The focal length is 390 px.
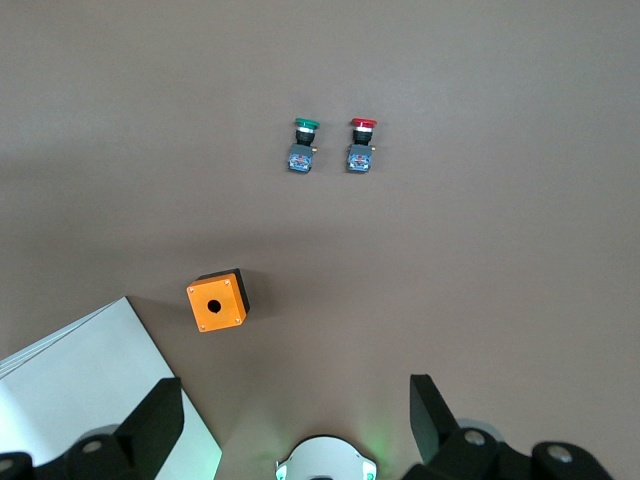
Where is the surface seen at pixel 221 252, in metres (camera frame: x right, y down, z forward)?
(-0.172, 0.019, 0.659)

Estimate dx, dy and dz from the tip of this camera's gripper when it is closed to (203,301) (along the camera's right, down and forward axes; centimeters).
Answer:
(-17.7, 3.5, 44.7)

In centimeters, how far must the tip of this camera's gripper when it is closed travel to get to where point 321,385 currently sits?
58.0

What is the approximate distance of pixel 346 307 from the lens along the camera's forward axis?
67.2 centimetres

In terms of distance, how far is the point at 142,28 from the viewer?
1.930ft

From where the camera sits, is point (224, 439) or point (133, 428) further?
point (224, 439)

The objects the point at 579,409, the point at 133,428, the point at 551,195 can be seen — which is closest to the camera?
the point at 133,428

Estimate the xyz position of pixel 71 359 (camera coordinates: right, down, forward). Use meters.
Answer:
(-0.327, 0.154, 0.499)

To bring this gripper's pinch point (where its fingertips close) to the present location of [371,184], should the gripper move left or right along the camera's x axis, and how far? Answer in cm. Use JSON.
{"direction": "right", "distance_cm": 9.0}

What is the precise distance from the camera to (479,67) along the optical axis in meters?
0.581

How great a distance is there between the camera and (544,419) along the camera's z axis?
703 millimetres

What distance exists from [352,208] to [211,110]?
0.896 feet

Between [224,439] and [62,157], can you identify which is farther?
[224,439]

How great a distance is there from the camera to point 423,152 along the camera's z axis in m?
0.611

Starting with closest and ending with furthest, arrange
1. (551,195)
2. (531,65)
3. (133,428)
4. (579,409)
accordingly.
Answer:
(133,428) < (531,65) < (551,195) < (579,409)

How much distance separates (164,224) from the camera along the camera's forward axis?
65.3cm

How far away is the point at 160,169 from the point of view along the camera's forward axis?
63.3 centimetres

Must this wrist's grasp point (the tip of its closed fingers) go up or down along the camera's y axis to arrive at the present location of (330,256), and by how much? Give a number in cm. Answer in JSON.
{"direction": "up", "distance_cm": 3.5}

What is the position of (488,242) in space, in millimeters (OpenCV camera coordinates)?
(274, 2, 637)

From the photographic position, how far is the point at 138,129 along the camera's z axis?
24.46 inches

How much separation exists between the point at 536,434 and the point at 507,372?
143 mm

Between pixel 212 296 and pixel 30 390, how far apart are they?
0.821 feet

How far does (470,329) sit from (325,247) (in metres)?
0.291

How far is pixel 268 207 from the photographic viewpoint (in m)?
0.640

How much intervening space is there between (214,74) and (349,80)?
0.689 feet

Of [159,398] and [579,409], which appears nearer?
[159,398]

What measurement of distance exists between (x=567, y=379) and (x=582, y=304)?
143 millimetres
